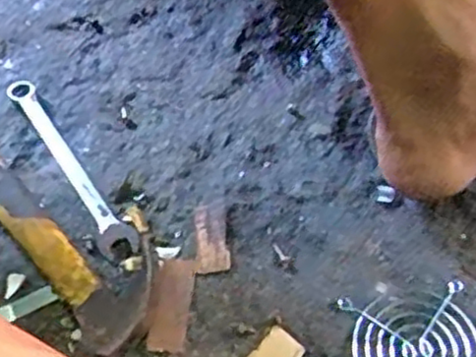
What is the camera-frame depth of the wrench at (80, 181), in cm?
50.2
